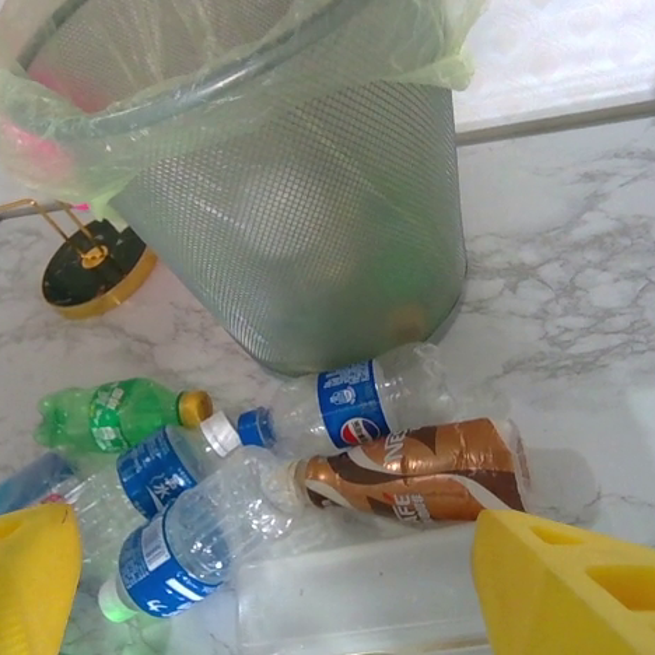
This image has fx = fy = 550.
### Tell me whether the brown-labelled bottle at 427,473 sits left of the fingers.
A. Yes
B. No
B.

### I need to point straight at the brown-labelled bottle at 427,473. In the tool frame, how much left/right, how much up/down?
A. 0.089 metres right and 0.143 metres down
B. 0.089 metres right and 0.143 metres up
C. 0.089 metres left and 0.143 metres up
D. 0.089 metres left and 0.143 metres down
A.

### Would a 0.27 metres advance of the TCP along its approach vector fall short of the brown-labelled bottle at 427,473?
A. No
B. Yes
A.

